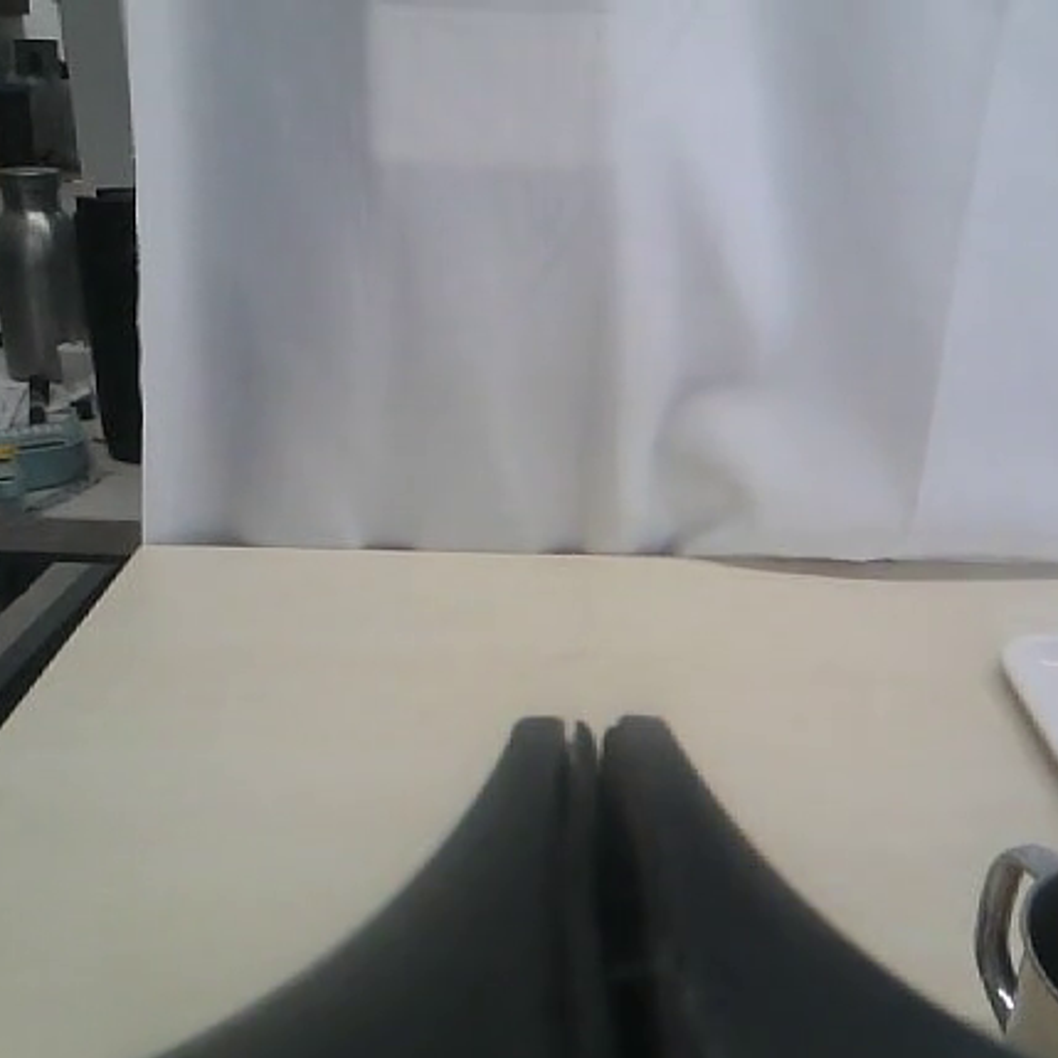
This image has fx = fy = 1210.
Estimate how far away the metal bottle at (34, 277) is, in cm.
99.4
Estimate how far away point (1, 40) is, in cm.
441.8
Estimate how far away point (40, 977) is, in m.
0.400
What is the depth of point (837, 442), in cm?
67.5
